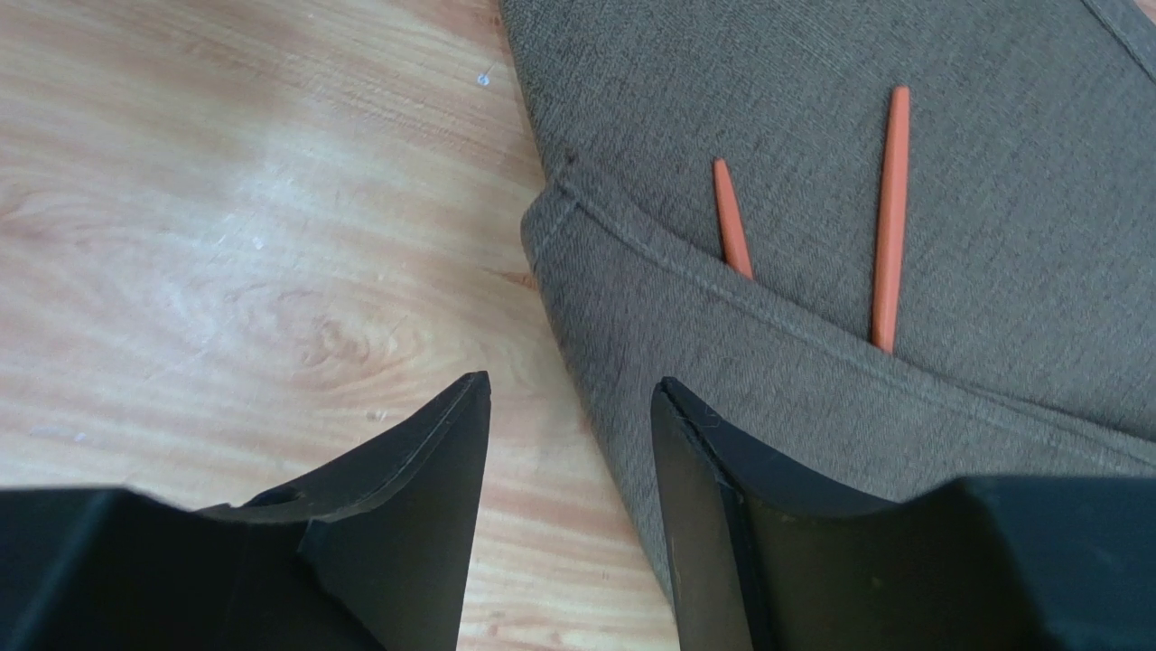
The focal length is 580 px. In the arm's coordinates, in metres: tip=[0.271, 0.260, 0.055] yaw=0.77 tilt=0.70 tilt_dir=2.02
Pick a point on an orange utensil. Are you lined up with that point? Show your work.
Orange utensil: at (892, 188)
Spot straight below the gripper: (538, 349)
Offset right in the picture ~ 0.124 m
Offset up in the picture ~ 0.049 m
Picture right, in the arm's axes = (cos(yaw), sin(yaw)) = (cos(0.77), sin(0.77)) = (0.718, 0.696)
Picture up, in the arm's axes = (-sin(yaw), cos(yaw)) = (-0.696, 0.718)
Move = offset right * picture right + offset up * picture up = 0.124 * (0.718, 0.696) + 0.049 * (-0.696, 0.718) = (0.055, 0.121) m
New position = tip + move = (0.271, 0.260) + (0.055, 0.121) = (0.326, 0.381) m
Length of the move = sqrt(0.055**2 + 0.121**2) = 0.133 m
Lined up (within 0.02 m)? 0.133 >= 0.02, so no
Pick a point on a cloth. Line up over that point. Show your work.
Cloth: at (675, 82)
Spot straight below the gripper: (538, 349)
Offset right in the picture ~ 0.045 m
Offset up in the picture ~ 0.082 m
Picture right, in the arm's axes = (cos(yaw), sin(yaw)) = (cos(0.77), sin(0.77)) = (0.718, 0.696)
Picture up, in the arm's axes = (-sin(yaw), cos(yaw)) = (-0.696, 0.718)
Move = offset right * picture right + offset up * picture up = 0.045 * (0.718, 0.696) + 0.082 * (-0.696, 0.718) = (-0.025, 0.090) m
New position = tip + move = (0.271, 0.260) + (-0.025, 0.090) = (0.246, 0.350) m
Length of the move = sqrt((-0.025)**2 + 0.090**2) = 0.093 m
Lined up before the move (within 0.02 m)? 0.093 >= 0.02, so no
